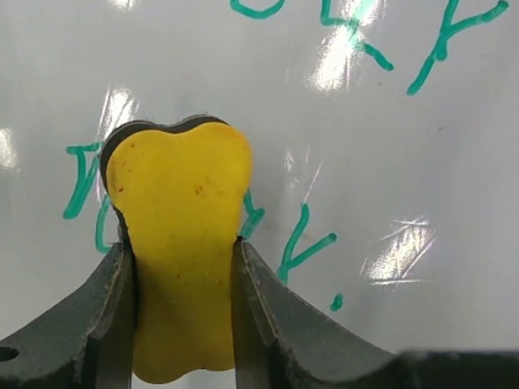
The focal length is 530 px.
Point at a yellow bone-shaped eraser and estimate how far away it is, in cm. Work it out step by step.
Location: (177, 174)
Edges: (171, 126), (209, 370)
Size in the image = √((209 − 171)² + (370 − 126)²) = 247 px
Real size ≈ 6.6 cm
Depth = focal length × real size ÷ size in the image = 530 × 6.6 ÷ 247 = 14.2 cm
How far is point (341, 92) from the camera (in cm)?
19.4
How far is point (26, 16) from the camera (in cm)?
19.3
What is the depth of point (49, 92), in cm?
19.9
